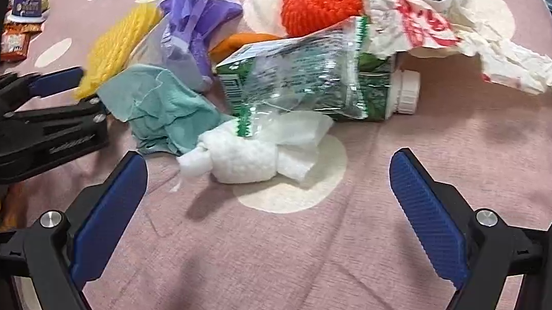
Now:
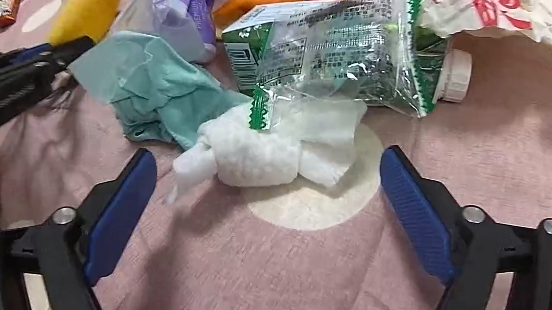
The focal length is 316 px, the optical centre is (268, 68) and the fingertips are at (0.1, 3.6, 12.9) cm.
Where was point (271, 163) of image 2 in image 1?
[253, 162]
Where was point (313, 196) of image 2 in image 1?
[288, 189]
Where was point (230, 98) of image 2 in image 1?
[223, 118]
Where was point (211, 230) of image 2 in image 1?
[207, 217]
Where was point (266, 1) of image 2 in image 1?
[253, 40]
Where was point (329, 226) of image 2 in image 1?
[300, 210]
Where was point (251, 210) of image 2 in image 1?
[239, 201]
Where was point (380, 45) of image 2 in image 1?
[332, 68]
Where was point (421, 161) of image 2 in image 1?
[377, 159]
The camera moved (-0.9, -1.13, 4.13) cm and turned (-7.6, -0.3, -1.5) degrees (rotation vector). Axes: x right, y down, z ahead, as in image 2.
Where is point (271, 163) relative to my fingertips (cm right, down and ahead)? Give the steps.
Match in image 1: (253, 162)
Lens distortion: small
Corrected for the turn = (253, 162) rotated by (7.6, 0.3, 1.5) degrees = (253, 117)
Disparity in y = 117 − 163 = -46 px
Pixels from centre = 117 − 68 = 49 px
Depth = (focal length × move down − pixels from centre × move ahead) ÷ disparity = (316 × (-1.13) − 49 × 4.13) ÷ (-46) = (-357.08 − 202.37) ÷ (-46) = -559.45 ÷ (-46) = 12.2 cm
Right of the camera = (x − centre x) × depth ÷ focal length = (271 − 268) × 12.2 ÷ 316 = 0.1 cm
Down from the camera = (y − centre y) × depth ÷ focal length = (163 − 68) × 12.2 ÷ 316 = 3.7 cm
From the fingertips = (right, down, depth) − fingertips = (0.1, 3.7, 12.2) − (0.1, 3.6, 12.9) = (0.0, 0.1, -0.7) cm
Would closing now pinch that exact spot? yes
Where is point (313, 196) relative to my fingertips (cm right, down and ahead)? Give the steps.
Match in image 1: (288, 189)
Lens distortion: small
Corrected for the turn = (288, 189) rotated by (7.6, 0.3, 1.5) degrees = (286, 144)
Disparity in y = 144 − 196 = -52 px
Pixels from centre = 144 − 68 = 76 px
Depth = (focal length × move down − pixels from centre × move ahead) ÷ disparity = (316 × (-1.13) − 76 × 4.13) ÷ (-52) = (-357.08 − 313.88) ÷ (-52) = -670.96 ÷ (-52) = 12.9 cm
Right of the camera ≈ 2.0 cm
Down from the camera ≈ 5.6 cm
From the fingertips = (right, down, depth) − fingertips = (2.0, 5.6, 12.9) − (0.1, 3.6, 12.9) = (1.9, 2.0, 0.0) cm
Would closing now pinch that exact spot? no
